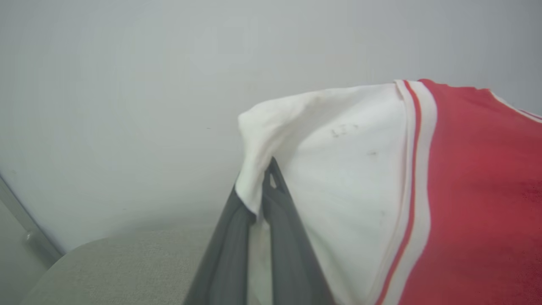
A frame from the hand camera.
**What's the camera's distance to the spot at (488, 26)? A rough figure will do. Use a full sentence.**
The camera sees the spot at (488, 26) at a depth of 42 cm.

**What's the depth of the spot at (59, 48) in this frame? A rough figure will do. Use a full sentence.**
From the lens, the spot at (59, 48) is about 40 cm away.

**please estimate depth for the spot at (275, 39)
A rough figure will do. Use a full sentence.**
In this image, the depth of the spot at (275, 39) is roughly 42 cm.

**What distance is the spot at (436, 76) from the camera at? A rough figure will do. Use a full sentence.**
From the lens, the spot at (436, 76) is about 46 cm away.

